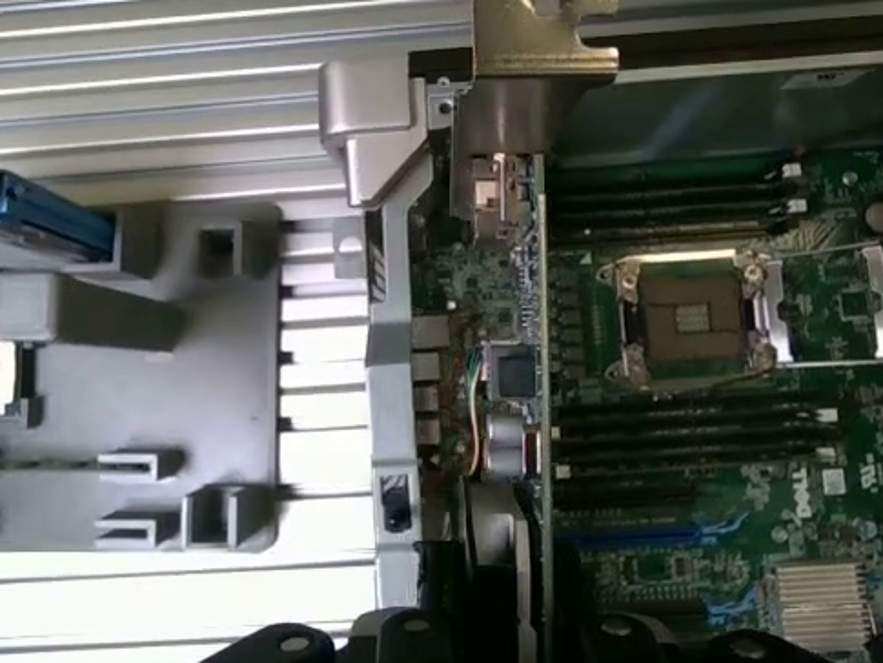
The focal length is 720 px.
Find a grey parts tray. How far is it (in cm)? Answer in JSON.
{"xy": [137, 447], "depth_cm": 42.1}
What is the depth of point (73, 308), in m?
0.304
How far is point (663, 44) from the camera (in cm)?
26.9
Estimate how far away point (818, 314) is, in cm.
40.0
